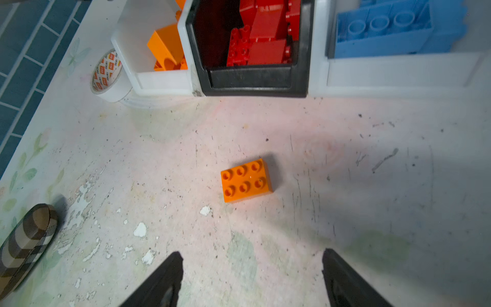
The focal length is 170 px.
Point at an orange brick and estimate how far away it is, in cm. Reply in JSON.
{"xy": [247, 181], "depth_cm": 17.3}
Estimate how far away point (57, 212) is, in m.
0.302
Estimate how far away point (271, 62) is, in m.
0.180
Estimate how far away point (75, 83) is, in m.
0.402
